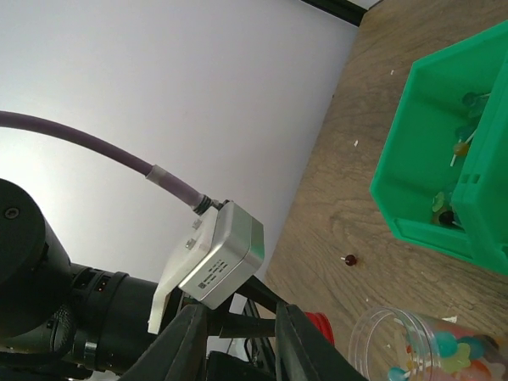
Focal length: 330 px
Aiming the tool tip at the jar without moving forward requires 0.118 m right and 0.105 m down.
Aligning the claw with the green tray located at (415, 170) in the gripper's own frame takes 0.184 m right and 0.043 m down.
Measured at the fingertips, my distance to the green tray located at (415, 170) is 0.319 m.
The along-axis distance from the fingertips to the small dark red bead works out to 0.322 m.
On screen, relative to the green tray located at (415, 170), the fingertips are lower.
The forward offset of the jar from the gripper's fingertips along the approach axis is 0.074 m.
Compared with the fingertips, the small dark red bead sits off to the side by 0.158 m right.
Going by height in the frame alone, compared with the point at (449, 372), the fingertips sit higher.
